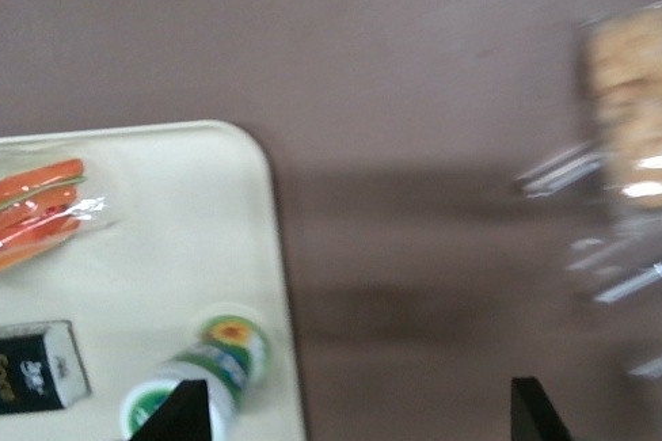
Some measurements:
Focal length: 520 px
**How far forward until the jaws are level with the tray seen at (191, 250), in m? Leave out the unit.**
0.178

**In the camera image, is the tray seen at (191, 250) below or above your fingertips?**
above

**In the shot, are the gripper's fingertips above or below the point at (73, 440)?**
above

